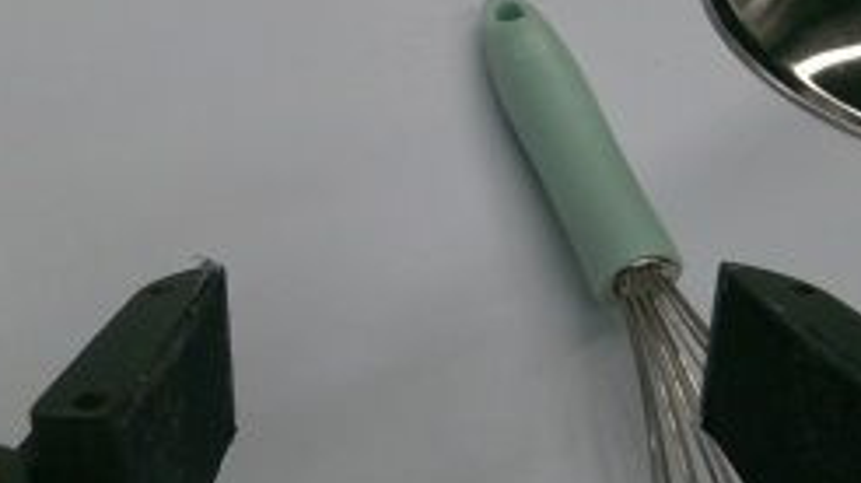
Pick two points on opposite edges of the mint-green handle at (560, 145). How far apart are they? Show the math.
True span: about 2.4 cm
Opposite edges: (528, 163), (608, 121)
Span in the image = sqrt((608 - 528)^2 + (163 - 121)^2) = 90 px
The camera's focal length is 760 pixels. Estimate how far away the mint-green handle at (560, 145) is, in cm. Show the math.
Depth = focal length * true span / span in the image = 760 * 2.4 / 90 = 20.3 cm
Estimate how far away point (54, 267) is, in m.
0.191
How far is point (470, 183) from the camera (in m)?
0.222
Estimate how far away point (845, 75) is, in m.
0.264
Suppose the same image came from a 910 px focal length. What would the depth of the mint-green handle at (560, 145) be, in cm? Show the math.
Depth = focal length * true span / span in the image = 910 * 2.4 / 90 = 24.3 cm
